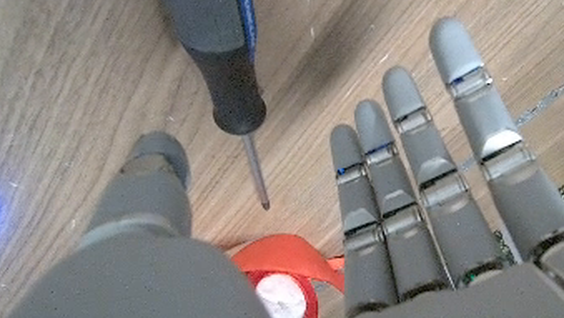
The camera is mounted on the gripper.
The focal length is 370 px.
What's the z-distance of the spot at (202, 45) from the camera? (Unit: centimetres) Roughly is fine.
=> about 17 cm
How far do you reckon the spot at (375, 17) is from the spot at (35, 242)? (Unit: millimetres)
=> about 261 mm
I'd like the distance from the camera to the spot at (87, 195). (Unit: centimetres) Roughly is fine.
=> about 27 cm
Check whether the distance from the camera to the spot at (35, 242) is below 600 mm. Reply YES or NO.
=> YES
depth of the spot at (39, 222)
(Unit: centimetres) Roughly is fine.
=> about 28 cm
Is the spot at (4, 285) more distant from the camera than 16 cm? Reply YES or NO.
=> YES
